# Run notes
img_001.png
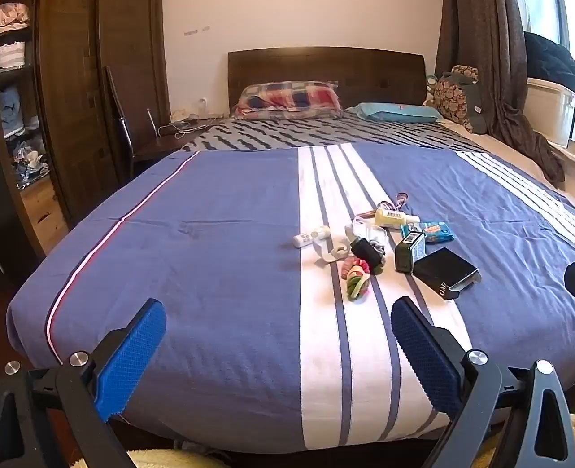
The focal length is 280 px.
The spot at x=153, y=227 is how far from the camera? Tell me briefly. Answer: Approximately 514 mm.
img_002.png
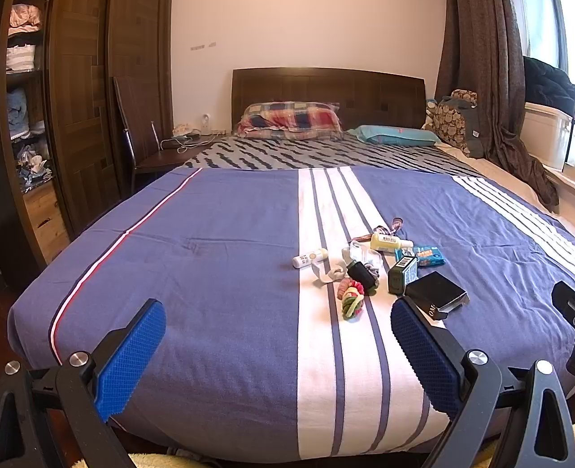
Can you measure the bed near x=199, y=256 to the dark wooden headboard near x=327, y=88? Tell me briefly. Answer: approx 1768 mm
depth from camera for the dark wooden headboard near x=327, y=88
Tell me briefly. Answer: About 1801 mm.
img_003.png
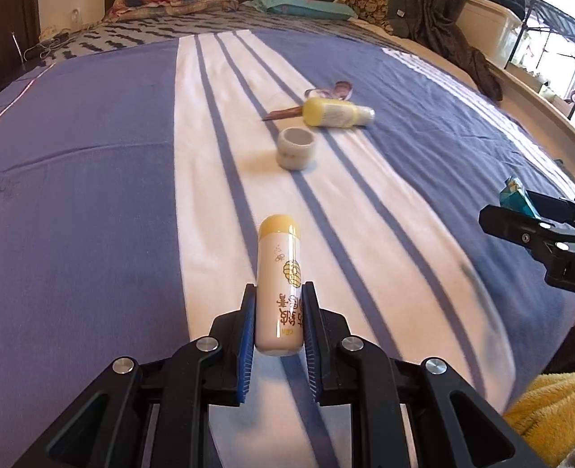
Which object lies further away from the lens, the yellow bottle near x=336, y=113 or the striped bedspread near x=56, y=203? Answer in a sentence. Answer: It's the yellow bottle.
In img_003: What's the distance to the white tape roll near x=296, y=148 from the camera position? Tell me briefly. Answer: Looks like 216 mm.
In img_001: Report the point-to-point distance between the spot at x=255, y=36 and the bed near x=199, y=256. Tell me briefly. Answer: About 1936 mm.
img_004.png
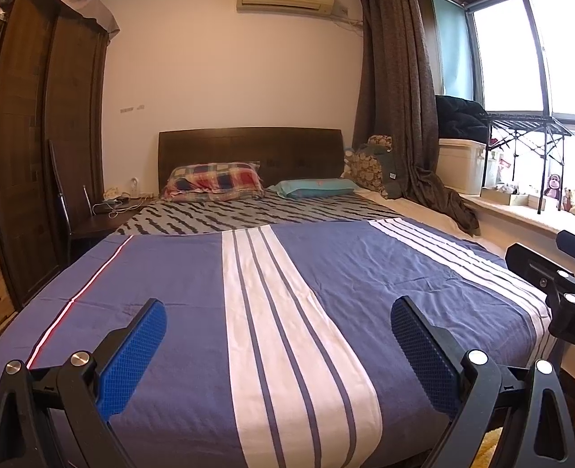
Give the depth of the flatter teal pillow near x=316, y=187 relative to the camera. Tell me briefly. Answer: 1828 mm from the camera.
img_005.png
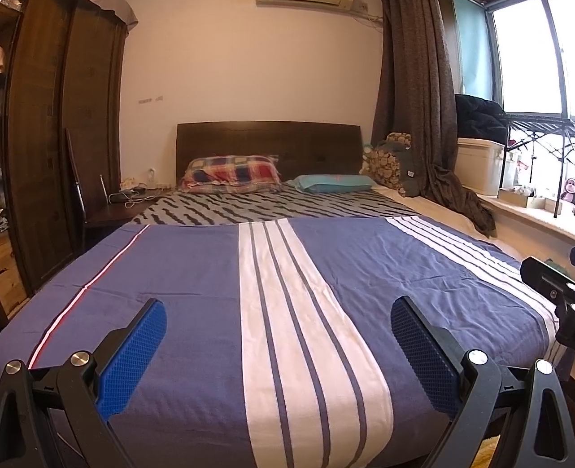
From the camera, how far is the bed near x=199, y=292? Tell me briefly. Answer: Somewhere near 588 mm.
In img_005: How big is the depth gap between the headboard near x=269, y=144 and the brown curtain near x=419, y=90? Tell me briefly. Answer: Around 553 mm, I think.
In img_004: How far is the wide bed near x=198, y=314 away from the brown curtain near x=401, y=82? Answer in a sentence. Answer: My estimate is 1789 mm.
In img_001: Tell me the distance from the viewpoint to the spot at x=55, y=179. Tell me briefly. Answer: About 992 mm from the camera.
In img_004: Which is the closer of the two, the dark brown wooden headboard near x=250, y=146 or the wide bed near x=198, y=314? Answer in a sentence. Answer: It's the wide bed.
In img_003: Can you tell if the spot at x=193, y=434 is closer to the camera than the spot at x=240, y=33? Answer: yes
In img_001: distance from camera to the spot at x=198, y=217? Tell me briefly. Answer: Somewhere near 545 mm.
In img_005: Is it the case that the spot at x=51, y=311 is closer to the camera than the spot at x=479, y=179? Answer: yes
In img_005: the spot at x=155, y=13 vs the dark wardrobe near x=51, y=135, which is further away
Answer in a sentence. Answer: I'd go with the spot at x=155, y=13.
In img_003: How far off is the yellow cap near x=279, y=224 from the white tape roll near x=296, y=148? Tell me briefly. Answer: Estimated: 108 mm.
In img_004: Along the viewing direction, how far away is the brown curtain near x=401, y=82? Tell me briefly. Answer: Roughly 1518 mm.
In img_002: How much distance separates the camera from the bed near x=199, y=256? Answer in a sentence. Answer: I'd estimate 493 mm.
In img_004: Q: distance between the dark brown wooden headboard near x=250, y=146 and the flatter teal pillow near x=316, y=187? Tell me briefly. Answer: Around 639 mm.
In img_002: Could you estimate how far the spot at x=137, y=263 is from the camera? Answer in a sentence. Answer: I'd say 463 mm.
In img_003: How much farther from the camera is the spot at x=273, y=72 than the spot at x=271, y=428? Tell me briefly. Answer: About 282 mm.
